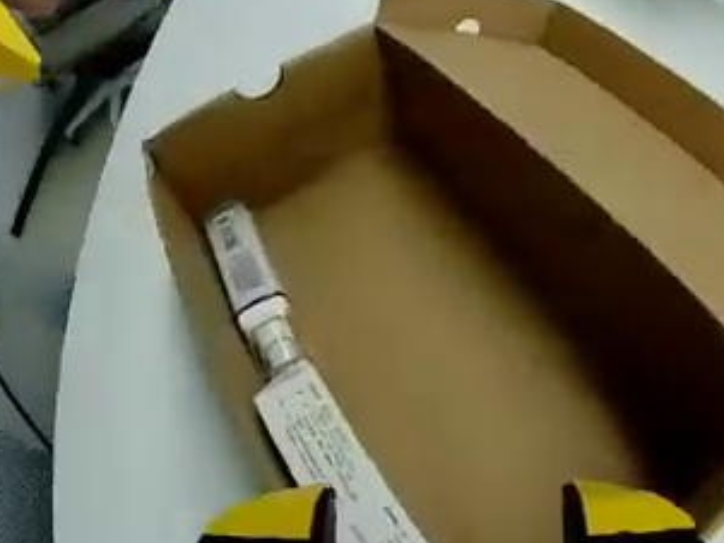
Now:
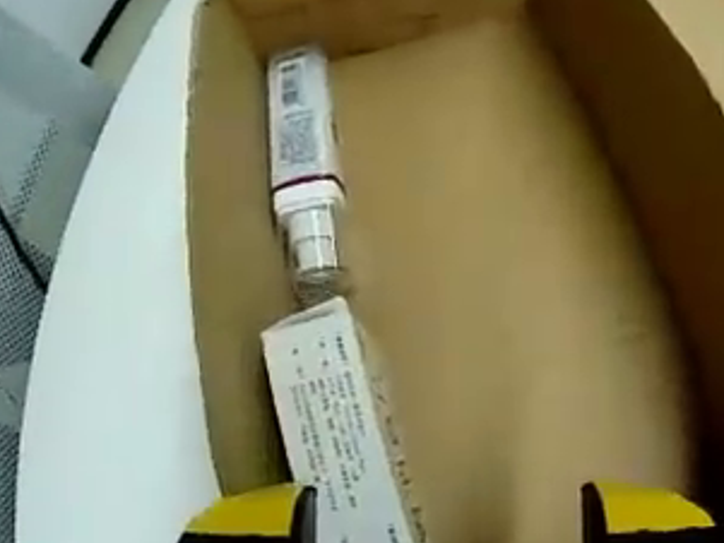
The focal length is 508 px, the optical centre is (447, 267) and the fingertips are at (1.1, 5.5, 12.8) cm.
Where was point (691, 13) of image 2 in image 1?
[513, 98]
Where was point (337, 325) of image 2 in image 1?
[309, 378]
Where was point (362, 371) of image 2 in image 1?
[335, 405]
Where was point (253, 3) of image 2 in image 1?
[184, 174]
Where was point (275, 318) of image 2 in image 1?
[262, 389]
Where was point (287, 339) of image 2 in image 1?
[274, 397]
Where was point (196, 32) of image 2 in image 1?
[153, 202]
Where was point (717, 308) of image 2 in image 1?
[599, 301]
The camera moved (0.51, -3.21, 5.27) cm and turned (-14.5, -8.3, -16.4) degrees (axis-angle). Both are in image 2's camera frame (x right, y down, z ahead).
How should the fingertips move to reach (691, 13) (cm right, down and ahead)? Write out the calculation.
In image 1: (513, 98)
Lens distortion: too large to triangulate
Estimated depth ~ 15.6 cm
Right of the camera ~ 9.1 cm
Down from the camera ~ -9.5 cm
From the fingertips = (right, down, depth) - fingertips = (9.1, -9.5, 15.6) - (1.1, 5.5, 12.8) = (8.0, -15.0, 2.8) cm
Between the fingers? no
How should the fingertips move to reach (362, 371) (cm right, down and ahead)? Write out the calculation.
In image 1: (335, 405)
Lens distortion: small
Without the rotation = (335, 405) rotated by (14.5, 8.3, 16.4) degrees = (397, 248)
Disparity in y = 248 - 371 = -123 px
Pixels from centre = 248 - 267 = -19 px
Depth = (focal length * move down - pixels from centre * move ahead) / disparity = (508 * (-3.21) - (-19) * 5.27) / (-123) = (-1630.68 - (-100.13)) / (-123) = -1530.55 / (-123) = 12.4 cm
Right of the camera = (x - centre x) * depth / focal length = (362 - 447) * 12.4 / 508 = -2.1 cm
Down from the camera = (y - centre y) * depth / focal length = (371 - 267) * 12.4 / 508 = 2.5 cm
From the fingertips = (right, down, depth) - fingertips = (-2.1, 2.5, 12.4) - (1.1, 5.5, 12.8) = (-3.2, -3.0, -0.4) cm
Between the fingers? no
